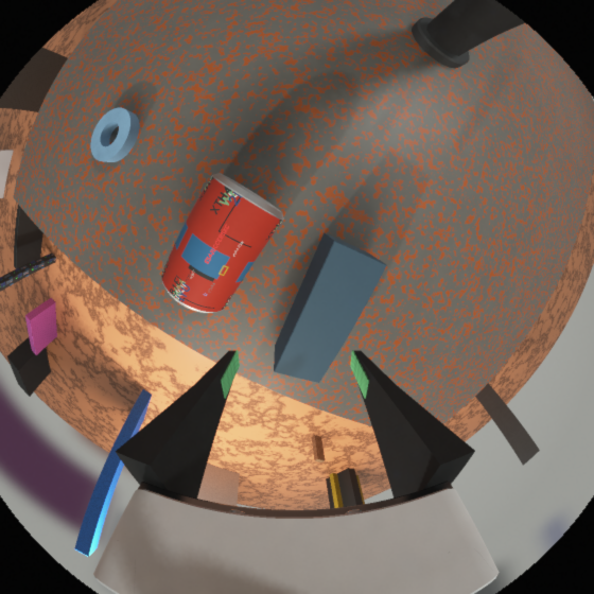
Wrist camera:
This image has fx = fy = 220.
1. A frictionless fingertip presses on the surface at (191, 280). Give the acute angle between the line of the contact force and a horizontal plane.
90 degrees
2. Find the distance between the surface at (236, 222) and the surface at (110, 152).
7.9 in
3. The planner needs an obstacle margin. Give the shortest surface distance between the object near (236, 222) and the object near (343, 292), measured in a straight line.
1.8 in
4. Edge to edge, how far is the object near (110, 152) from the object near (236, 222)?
5.3 in
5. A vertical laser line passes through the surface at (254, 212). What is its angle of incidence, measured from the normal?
24 degrees
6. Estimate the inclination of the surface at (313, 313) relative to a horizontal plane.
0 degrees
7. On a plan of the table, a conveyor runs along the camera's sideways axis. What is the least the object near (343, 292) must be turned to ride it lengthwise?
68 degrees
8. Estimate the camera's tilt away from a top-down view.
24 degrees
